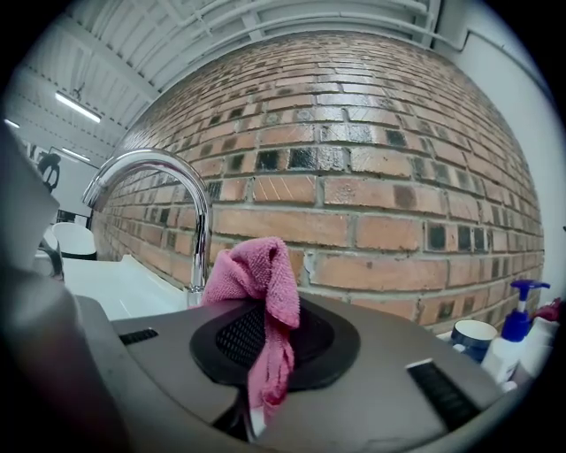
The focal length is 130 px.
(1) closer one? pixel (306, 238) / the faucet seen at (199, 220)
Options: the faucet seen at (199, 220) | pixel (306, 238)
Solution: the faucet seen at (199, 220)
(2) Camera distance of pixel (242, 116)?
Options: 66.1 centimeters | 43.7 centimeters | 28.9 centimeters
Solution: 28.9 centimeters
(3) Tell me which of pixel (205, 235) and pixel (287, 175) is more distant from the lens.
Options: pixel (205, 235) | pixel (287, 175)
Solution: pixel (287, 175)
(4) Say whether pixel (369, 149) is located less than 40 centimeters from the camera that shot this.
Options: No | Yes
Solution: Yes
(5) What's the distance from my viewpoint to pixel (399, 190)?
Options: 9.1 centimeters | 4.9 centimeters | 17.0 centimeters | 31.7 centimeters
Solution: 17.0 centimeters
(6) Report the point-to-point distance between pixel (205, 235) and the faucet seen at (199, 220).
Options: 2.1 centimeters | 0.3 centimeters | 1.1 centimeters | 0.6 centimeters
Solution: 2.1 centimeters
(7) depth from camera for pixel (236, 236)
Options: 23.2 centimeters | 11.6 centimeters
Solution: 23.2 centimeters
